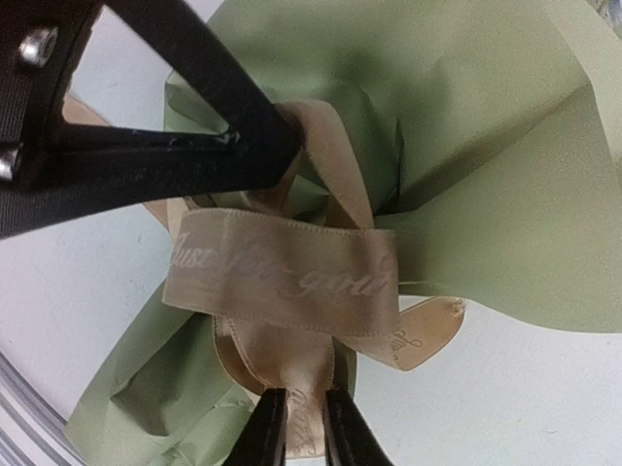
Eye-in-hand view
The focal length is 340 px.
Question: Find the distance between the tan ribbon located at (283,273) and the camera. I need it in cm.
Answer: 7.9 centimetres

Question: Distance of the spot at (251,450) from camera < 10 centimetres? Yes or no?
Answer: Yes

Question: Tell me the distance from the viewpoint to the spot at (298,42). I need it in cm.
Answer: 11.7 centimetres

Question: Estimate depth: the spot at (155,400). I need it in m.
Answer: 0.102 metres

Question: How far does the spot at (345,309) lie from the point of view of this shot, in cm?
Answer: 7.8 centimetres

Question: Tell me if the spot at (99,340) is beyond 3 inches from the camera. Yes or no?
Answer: Yes

